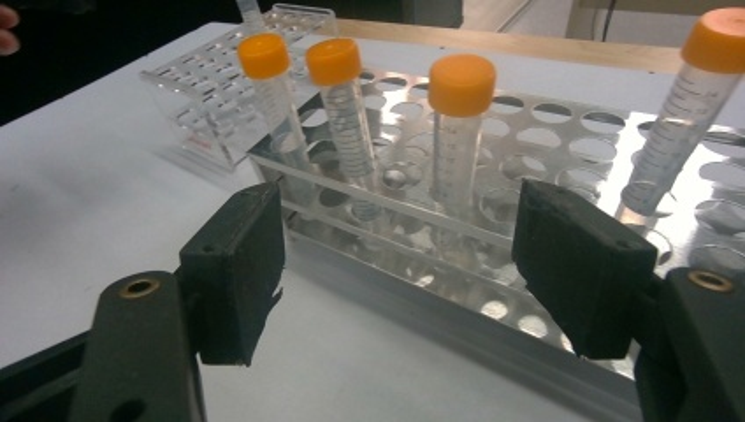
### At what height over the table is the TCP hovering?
10.1 cm

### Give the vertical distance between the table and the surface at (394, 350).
0.0 cm

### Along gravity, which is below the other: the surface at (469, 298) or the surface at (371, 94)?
The surface at (469, 298)

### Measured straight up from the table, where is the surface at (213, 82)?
6.9 cm

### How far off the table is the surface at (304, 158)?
7.3 cm

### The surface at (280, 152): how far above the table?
7.3 cm

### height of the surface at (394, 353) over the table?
0.0 cm

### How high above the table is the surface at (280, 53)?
12.3 cm

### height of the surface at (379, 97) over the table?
7.4 cm

